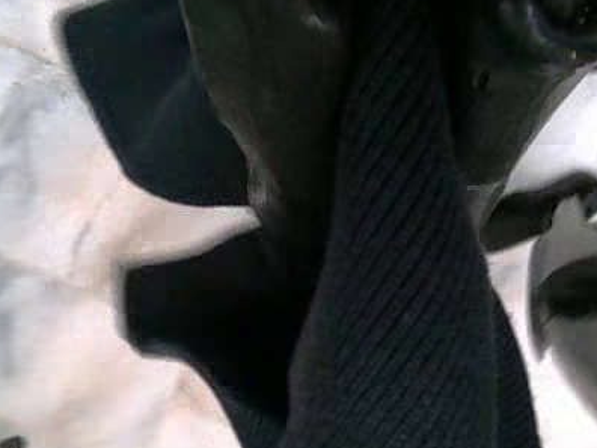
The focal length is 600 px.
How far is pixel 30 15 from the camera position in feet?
2.482

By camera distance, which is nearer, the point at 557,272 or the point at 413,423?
the point at 413,423

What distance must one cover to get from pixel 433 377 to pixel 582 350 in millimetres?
355

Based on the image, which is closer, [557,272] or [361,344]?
[361,344]

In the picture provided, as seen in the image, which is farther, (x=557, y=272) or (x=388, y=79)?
(x=557, y=272)

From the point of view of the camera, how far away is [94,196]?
2.647ft

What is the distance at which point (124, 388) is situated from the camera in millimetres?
884

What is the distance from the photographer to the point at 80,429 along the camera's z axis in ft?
2.984

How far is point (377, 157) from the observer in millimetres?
56

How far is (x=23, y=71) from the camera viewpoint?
2.537 ft

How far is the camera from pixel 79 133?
30.96 inches

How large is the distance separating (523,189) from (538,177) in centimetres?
2.3

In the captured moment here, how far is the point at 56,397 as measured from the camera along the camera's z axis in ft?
2.954

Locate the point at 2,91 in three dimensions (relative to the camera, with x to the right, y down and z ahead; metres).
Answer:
(-0.369, -0.164, 0.782)

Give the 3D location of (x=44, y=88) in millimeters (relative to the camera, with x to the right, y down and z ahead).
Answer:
(-314, -167, 776)

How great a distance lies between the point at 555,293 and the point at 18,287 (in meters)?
0.727

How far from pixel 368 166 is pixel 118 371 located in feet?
2.931

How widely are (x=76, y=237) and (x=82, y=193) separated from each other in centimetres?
6.3

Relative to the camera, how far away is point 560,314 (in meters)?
0.405

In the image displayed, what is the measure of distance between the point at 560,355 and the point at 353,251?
379 mm

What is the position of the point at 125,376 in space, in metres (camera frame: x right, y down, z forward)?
(-0.253, 0.225, 0.878)
